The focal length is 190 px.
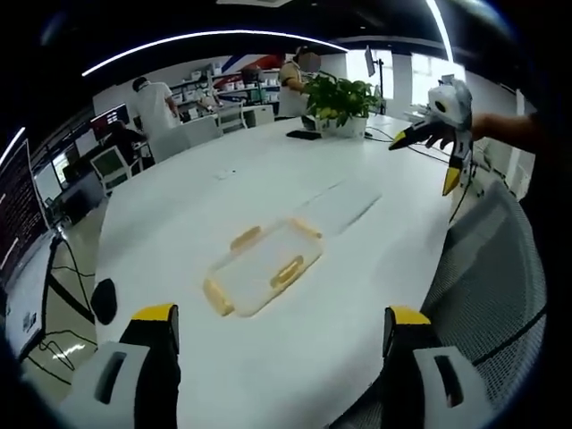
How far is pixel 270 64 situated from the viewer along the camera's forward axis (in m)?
4.79

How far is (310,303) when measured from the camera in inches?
9.14

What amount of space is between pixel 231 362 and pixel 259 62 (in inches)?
279.93

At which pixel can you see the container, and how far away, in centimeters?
(263,265), 28.7 centimeters

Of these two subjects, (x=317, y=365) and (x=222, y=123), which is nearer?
(x=317, y=365)

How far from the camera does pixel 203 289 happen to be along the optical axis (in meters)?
0.26

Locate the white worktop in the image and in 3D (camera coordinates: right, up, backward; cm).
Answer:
(357,294), at (10.2, -10.1, -23.3)

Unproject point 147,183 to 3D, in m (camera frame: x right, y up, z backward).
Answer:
(-0.587, 0.159, -0.647)

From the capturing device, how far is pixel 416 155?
624 mm

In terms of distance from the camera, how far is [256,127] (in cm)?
116.3

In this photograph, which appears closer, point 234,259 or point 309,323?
point 309,323

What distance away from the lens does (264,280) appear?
0.27m

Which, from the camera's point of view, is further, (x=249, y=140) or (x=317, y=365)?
(x=249, y=140)

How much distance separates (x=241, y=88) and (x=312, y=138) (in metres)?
5.43

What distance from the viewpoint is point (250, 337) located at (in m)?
0.20

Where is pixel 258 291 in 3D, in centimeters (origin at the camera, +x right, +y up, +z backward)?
(-3.5, -10.0, -25.3)

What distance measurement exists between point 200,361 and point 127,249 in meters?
0.34

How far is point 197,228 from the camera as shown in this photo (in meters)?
0.37
